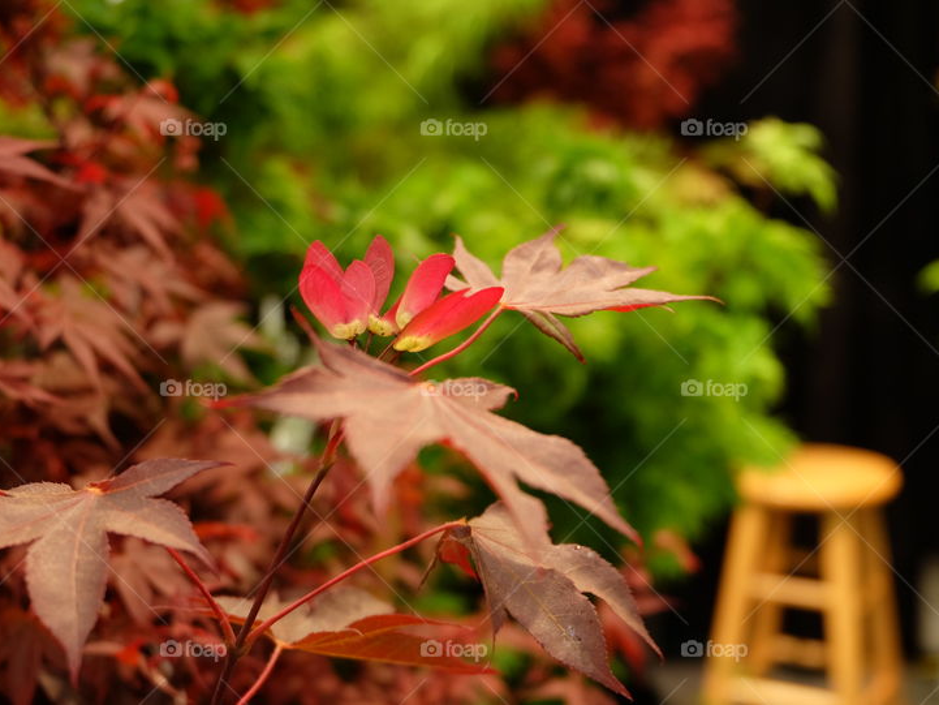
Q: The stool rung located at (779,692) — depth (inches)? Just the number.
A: 111.0
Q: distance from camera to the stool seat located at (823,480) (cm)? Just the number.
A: 284.3
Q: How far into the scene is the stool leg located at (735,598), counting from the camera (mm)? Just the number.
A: 2850
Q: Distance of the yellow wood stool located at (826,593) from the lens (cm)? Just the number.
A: 291.5
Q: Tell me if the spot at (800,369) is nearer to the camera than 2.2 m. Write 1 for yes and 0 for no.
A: 0
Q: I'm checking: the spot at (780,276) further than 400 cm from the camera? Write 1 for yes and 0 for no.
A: 0
